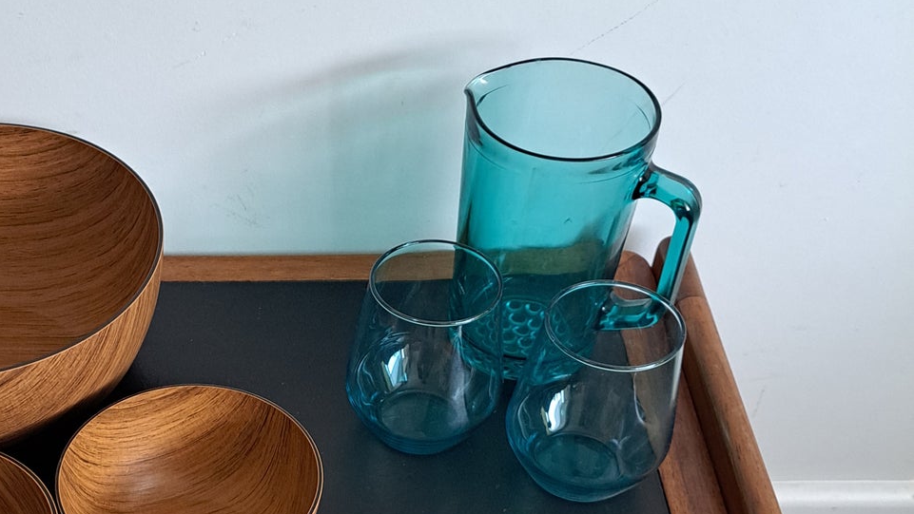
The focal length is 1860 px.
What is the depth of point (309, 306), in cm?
112.1
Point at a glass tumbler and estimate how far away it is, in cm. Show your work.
Location: (596, 390)
Endpoints: (564, 497), (632, 285)
Size in the image = √((632 - 564)² + (497 - 285)²) = 223 px
Actual size ≈ 12.1 cm
Depth = focal length × actual size / size in the image = 1860 × 12.1 / 223 = 100.9 cm
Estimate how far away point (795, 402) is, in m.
1.268
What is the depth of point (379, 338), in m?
1.016
